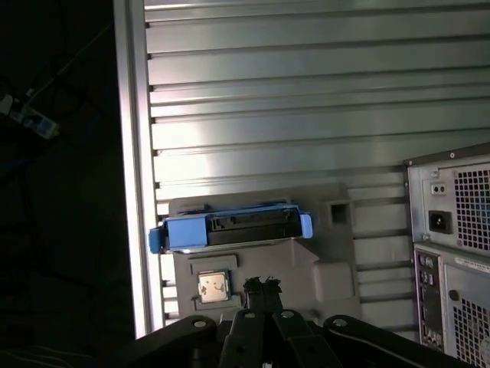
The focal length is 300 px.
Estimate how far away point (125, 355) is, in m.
0.089
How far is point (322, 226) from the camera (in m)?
0.358
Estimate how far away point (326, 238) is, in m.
0.367
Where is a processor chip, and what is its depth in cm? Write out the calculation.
Pixel: (213, 287)
Endpoints: (198, 288), (228, 286)
Size in pixels = sqrt((228 - 198)^2 + (288 - 286)^2) = 30 px
Actual size: about 3.4 cm
Distance = focal length * actual size / size in pixels = 300 * 3.4 / 30 = 34.0 cm
